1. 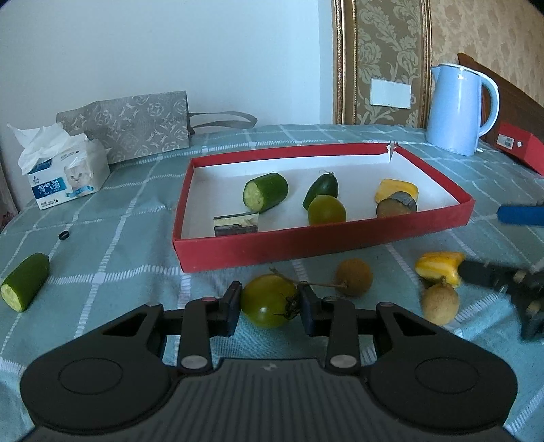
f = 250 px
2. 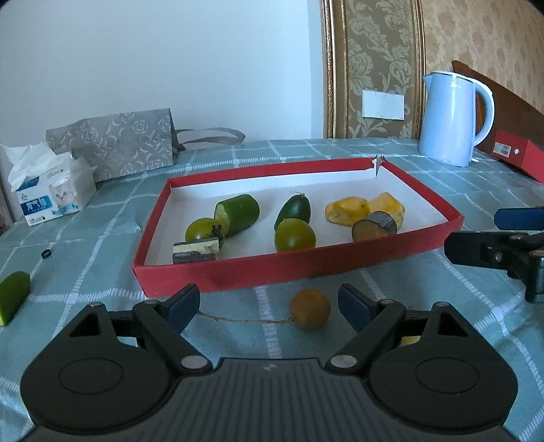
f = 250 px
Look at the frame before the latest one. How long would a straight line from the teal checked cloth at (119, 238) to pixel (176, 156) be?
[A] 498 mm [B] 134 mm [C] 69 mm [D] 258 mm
D
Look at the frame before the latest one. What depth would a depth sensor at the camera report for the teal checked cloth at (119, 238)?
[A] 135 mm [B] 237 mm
B
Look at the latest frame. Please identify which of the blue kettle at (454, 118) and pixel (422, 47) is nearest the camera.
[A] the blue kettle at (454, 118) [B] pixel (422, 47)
A
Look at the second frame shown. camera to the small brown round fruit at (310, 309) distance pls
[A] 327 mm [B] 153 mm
B
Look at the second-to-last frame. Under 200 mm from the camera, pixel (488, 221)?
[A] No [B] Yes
A
